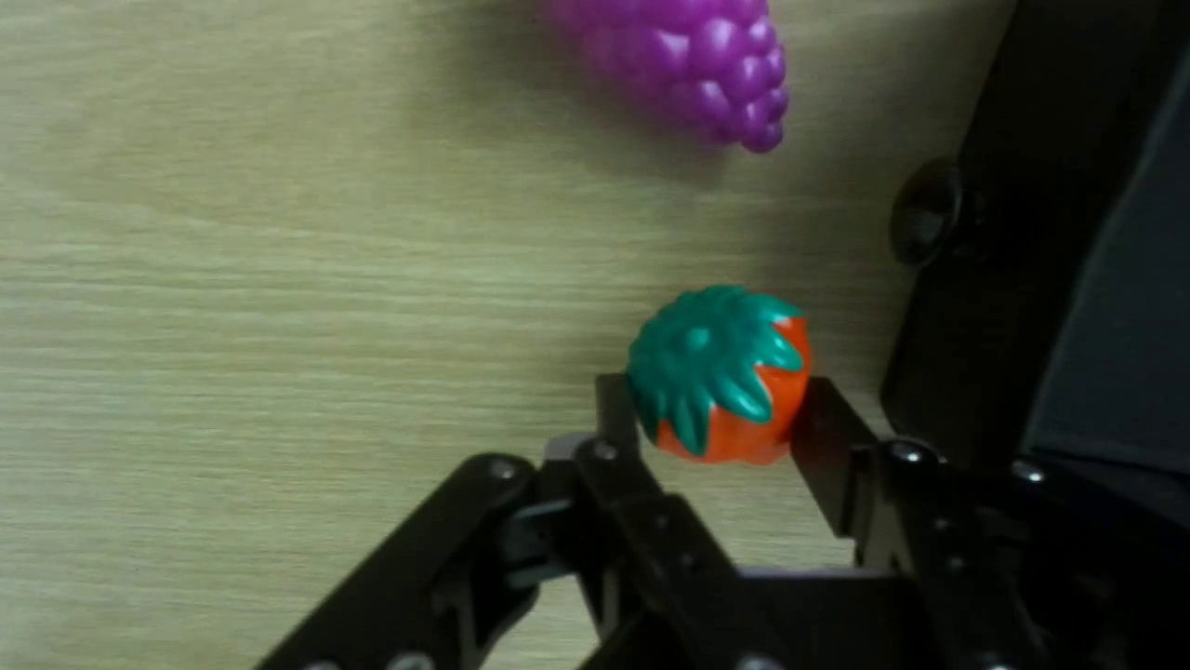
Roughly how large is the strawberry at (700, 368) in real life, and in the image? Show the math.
Physical size ≈ 4.2 cm
Opposite edges: (630, 349), (803, 397)
Size in pixels = sqrt((803 - 630)^2 + (397 - 349)^2) = 180 px
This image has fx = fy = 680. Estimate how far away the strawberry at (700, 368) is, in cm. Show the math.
Depth = focal length * physical size / size in pixels = 680 * 4.2 / 180 = 15.9 cm
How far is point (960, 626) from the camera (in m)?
0.075
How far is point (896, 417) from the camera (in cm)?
19.3
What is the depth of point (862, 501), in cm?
13.2
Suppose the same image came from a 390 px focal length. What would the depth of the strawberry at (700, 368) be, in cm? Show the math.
Depth = focal length * physical size / size in pixels = 390 * 4.2 / 180 = 9.1 cm
